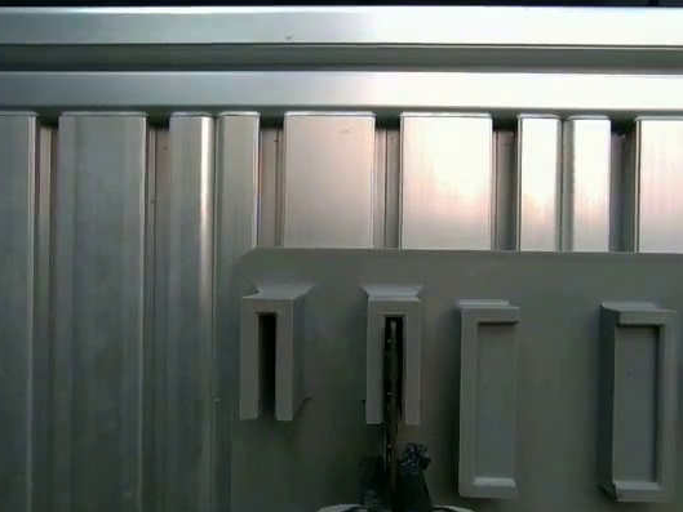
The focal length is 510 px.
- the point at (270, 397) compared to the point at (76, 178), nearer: the point at (270, 397)
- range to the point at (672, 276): 161 mm
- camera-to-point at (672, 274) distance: 161 mm
